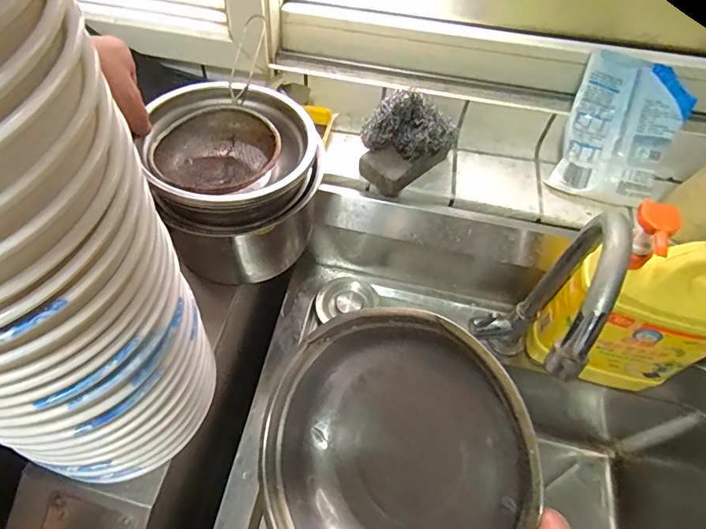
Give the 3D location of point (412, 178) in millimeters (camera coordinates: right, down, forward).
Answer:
(69, -103, 561)

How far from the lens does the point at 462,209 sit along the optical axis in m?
0.553

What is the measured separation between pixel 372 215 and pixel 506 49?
25.3 cm

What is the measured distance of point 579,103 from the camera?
1.778 ft

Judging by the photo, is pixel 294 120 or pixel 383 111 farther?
pixel 383 111

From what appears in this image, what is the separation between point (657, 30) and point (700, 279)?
0.944 feet

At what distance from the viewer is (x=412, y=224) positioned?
559mm

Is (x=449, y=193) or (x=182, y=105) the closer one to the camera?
(x=182, y=105)

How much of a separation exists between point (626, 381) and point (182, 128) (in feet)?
1.838

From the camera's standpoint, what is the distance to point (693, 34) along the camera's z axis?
54.4 centimetres

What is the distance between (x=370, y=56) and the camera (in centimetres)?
59.1

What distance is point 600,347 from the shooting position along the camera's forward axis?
516mm

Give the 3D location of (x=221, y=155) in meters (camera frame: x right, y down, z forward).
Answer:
(-0.131, -0.108, 0.442)

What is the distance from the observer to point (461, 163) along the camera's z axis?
0.577 m

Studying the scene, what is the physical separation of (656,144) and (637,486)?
514 millimetres

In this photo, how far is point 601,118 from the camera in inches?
21.40

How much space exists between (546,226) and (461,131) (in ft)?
0.514

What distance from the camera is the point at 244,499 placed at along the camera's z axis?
47.2cm

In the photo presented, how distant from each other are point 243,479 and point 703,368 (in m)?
0.566

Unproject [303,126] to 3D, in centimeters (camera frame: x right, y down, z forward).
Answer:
(-4.7, -12.9, 42.6)

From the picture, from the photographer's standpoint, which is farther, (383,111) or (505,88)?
(505,88)

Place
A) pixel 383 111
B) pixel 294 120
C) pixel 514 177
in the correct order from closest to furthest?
pixel 294 120
pixel 383 111
pixel 514 177

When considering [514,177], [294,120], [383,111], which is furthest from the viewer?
[514,177]
